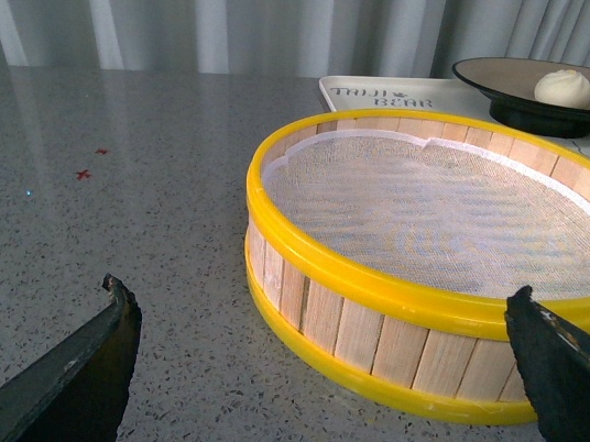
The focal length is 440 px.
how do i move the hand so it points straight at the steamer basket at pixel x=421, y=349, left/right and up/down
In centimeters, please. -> right 4.8, down 6.5
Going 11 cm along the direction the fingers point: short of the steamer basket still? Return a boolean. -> False
